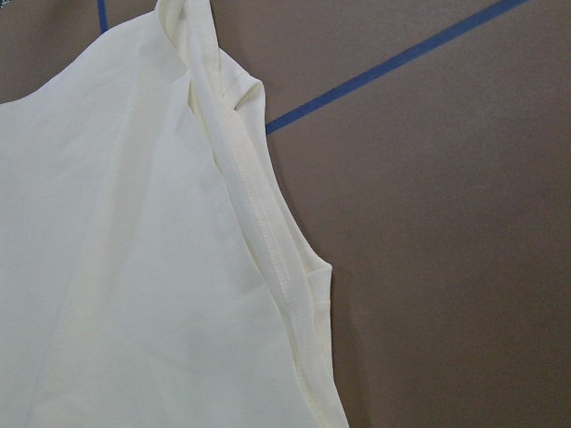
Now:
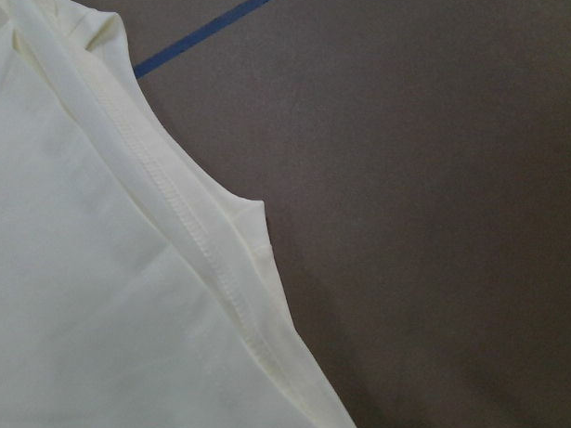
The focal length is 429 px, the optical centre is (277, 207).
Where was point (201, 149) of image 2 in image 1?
[299, 211]
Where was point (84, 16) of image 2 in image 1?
[237, 77]
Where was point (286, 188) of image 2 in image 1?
[351, 258]
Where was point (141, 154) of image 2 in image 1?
[257, 210]
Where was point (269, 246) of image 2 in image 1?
[329, 301]
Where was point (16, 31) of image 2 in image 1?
[192, 80]
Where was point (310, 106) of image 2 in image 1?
[386, 192]
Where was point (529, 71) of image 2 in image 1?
out of view
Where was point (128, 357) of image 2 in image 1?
[229, 350]
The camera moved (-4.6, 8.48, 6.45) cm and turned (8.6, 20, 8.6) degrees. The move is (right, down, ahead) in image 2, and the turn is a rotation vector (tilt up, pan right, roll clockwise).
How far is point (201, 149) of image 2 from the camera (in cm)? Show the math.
Match in image 1: (299, 211)
Lens distortion: small
With the camera's turn undone = (299, 211) rotated by (-8.6, -20, -8.6) degrees = (150, 286)
Parallax in y = 286 - 149 = 137 px
Pixels from centre = 286 - 207 = 79 px
Depth = (focal length * move down - pixels from centre * move ahead) / parallax = (429 * 8.48 - 79 * 6.45) / 137 = (3637.92 - 509.55) / 137 = 3128.37 / 137 = 22.8 cm
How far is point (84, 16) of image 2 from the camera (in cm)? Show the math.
Match in image 1: (237, 77)
Lens distortion: small
With the camera's turn undone = (237, 77) rotated by (-8.6, -20, -8.6) degrees = (62, 155)
Parallax in y = 155 - 16 = 139 px
Pixels from centre = 155 - 207 = -52 px
Depth = (focal length * move down - pixels from centre * move ahead) / parallax = (429 * 8.48 - (-52) * 6.45) / 139 = (3637.92 - (-335.4)) / 139 = 3973.32 / 139 = 28.6 cm
